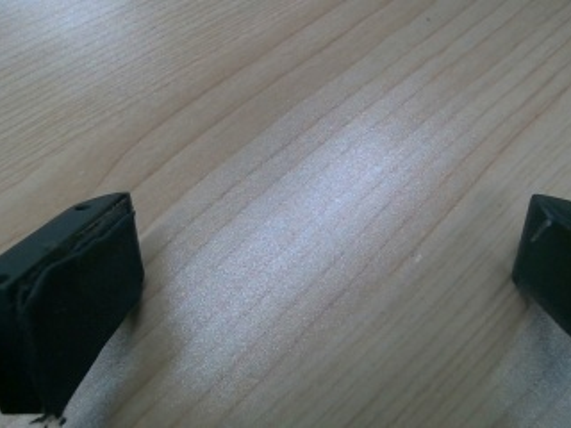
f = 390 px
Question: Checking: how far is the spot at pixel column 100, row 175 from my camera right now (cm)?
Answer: approximately 11.0 centimeters

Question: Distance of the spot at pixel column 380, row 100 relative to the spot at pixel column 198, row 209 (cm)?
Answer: approximately 6.4 centimeters

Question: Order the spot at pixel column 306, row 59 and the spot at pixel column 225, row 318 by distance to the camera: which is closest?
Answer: the spot at pixel column 225, row 318

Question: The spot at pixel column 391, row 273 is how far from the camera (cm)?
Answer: approximately 9.8 centimeters

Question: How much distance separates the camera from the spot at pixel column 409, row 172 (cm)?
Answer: approximately 10.9 centimeters

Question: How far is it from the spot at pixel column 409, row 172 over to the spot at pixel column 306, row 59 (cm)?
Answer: approximately 5.0 centimeters

